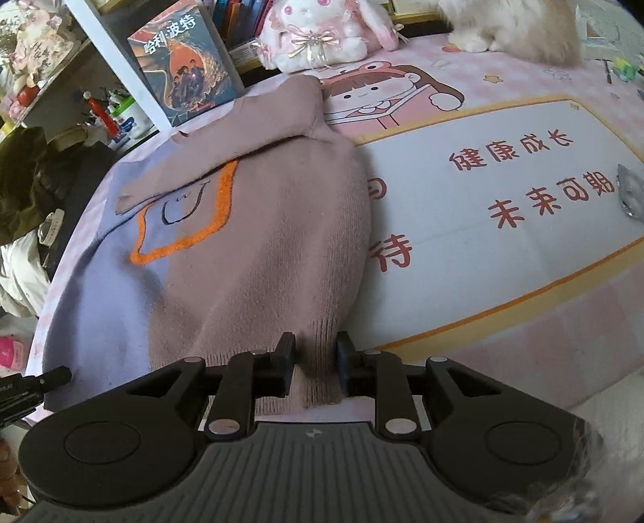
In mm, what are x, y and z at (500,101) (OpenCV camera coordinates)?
(201, -178, 238)

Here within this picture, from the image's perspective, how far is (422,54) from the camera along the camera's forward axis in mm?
352

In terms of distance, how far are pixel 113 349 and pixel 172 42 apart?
509 mm

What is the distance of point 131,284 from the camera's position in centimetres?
25.6

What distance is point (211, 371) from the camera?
87mm

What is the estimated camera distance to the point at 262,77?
0.50 metres

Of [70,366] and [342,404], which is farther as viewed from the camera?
[70,366]

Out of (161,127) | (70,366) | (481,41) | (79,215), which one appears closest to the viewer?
(70,366)

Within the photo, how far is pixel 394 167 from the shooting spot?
0.760 feet

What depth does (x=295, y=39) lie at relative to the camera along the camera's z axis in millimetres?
377

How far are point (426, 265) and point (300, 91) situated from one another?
0.28 metres

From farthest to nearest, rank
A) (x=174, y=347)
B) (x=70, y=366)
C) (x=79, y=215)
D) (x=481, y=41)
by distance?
1. (x=79, y=215)
2. (x=481, y=41)
3. (x=70, y=366)
4. (x=174, y=347)

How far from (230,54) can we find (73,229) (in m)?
0.46

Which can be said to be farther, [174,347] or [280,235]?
[280,235]

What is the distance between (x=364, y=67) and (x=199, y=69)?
0.29 metres

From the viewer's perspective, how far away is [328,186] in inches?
9.10

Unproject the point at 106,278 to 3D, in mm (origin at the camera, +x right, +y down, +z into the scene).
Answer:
(-234, 11, 286)

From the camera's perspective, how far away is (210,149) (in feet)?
1.08

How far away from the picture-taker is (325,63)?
1.304 ft

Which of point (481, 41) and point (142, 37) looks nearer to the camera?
point (481, 41)

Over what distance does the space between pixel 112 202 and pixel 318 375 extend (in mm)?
412

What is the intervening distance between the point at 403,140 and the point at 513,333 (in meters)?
0.19

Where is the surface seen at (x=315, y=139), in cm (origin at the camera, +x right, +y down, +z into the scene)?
(0.4, -12.7, 27.8)
